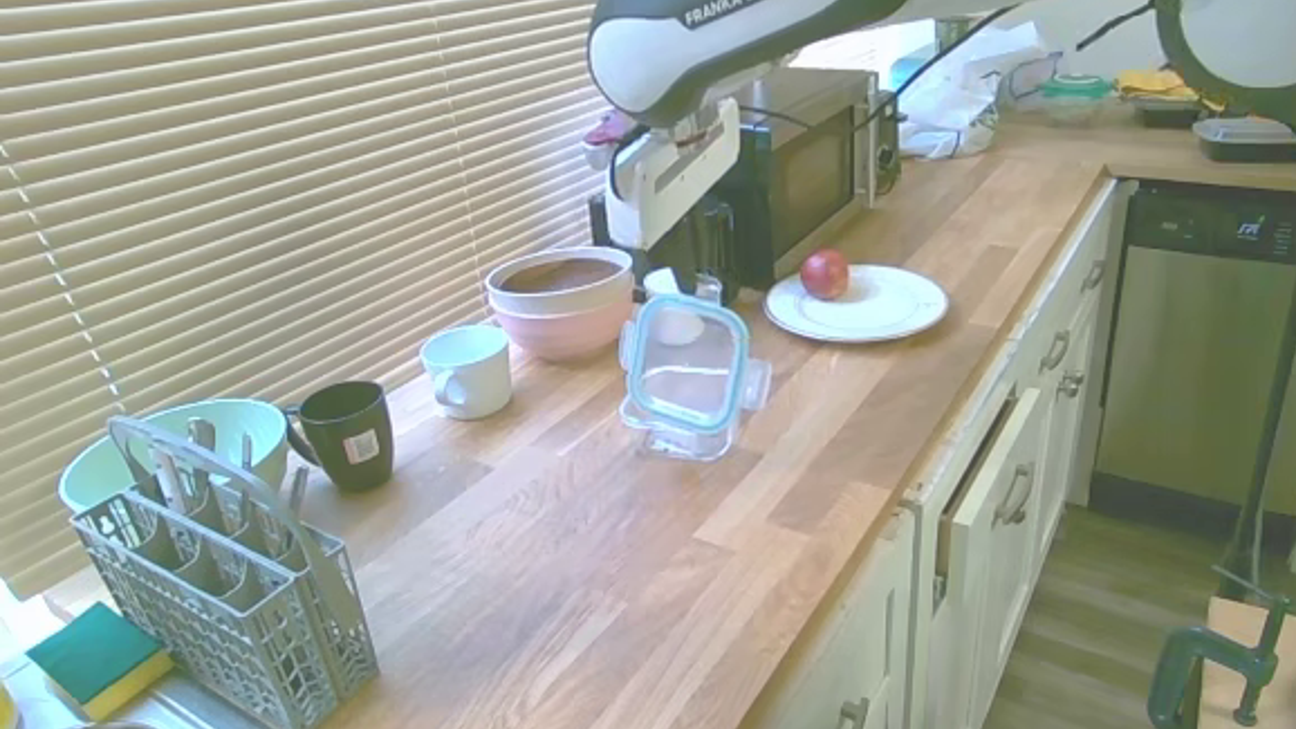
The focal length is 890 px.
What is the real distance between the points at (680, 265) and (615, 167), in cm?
16.6
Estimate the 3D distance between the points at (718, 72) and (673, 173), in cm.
21.3
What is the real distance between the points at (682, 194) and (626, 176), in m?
0.082
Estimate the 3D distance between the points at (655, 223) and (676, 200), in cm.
3.7
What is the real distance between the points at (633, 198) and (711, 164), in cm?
13.3
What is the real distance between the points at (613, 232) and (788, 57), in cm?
20.2
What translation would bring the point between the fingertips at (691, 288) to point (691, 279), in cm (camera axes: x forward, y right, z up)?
-2.0, 0.1, 0.8
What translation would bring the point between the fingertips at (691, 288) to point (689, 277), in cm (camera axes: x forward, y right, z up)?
-2.0, -0.2, 1.0
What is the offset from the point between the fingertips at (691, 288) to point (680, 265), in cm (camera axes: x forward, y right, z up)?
-2.7, -1.0, 2.0
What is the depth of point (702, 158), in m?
0.809
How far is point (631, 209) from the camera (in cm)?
72.6
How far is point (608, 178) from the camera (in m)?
0.725
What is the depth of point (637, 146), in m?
0.732
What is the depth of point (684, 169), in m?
0.783
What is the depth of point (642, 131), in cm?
73.1
